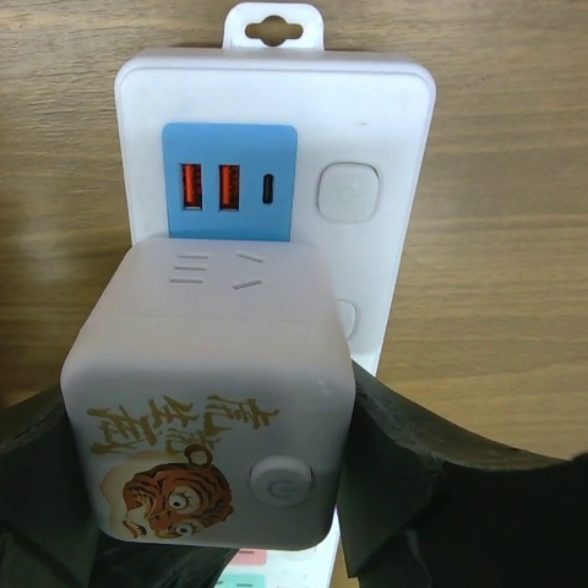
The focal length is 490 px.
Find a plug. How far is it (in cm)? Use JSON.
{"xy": [207, 380], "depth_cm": 8.9}
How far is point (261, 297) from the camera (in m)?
0.107
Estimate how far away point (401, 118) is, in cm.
11.8
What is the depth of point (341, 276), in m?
0.139
